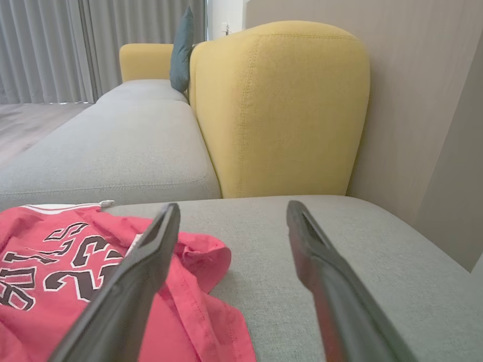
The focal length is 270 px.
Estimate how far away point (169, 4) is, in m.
3.125
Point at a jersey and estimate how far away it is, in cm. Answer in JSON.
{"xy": [7, 274], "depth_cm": 28.2}
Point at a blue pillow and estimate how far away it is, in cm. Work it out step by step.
Location: (179, 69)
Edges: (178, 90), (185, 12)
Span in pixels = sqrt((185 - 178)^2 + (90 - 12)^2) = 78 px
Physical span: about 48.7 cm
Distance = focal length * physical span / span in pixels = 270 * 48.7 / 78 = 168.6 cm
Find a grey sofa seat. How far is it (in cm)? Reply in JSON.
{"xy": [448, 320], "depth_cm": 26.8}
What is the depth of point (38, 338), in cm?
20.5
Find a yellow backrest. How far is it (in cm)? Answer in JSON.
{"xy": [278, 88], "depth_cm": 51.8}
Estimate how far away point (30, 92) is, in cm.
322.9
